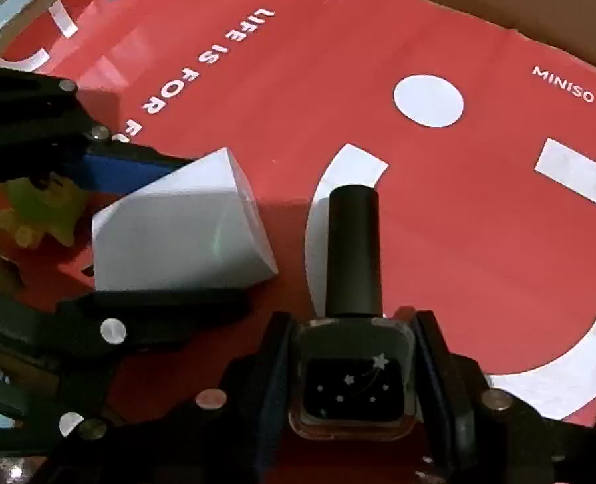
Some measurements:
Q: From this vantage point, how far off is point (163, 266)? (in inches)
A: Point (163, 266) sits about 4.7 in away.
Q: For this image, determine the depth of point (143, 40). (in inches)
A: The camera is 8.2 in from point (143, 40).
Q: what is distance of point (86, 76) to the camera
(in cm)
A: 19.8 cm, roughly.
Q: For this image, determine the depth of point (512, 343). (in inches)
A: The camera is 4.6 in from point (512, 343).
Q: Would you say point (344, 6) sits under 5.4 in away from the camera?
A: No.
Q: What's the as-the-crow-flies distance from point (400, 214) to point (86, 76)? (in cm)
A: I get 18.9 cm.
